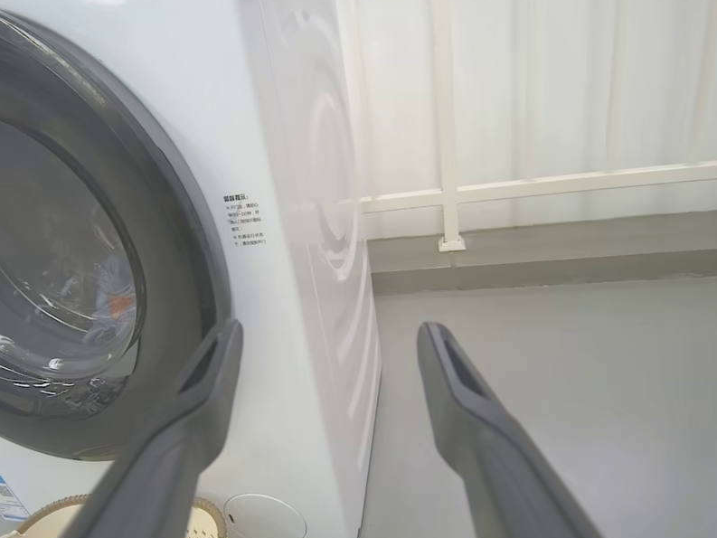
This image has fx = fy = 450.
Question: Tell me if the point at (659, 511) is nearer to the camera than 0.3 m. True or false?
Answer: false

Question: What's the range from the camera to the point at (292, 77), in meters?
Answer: I'd say 0.43 m.

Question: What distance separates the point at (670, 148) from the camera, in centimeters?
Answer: Around 125 cm.

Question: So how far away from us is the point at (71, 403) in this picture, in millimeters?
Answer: It's 478 mm away.

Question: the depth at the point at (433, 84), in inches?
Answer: It's 50 in away.

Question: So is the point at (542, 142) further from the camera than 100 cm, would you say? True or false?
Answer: true

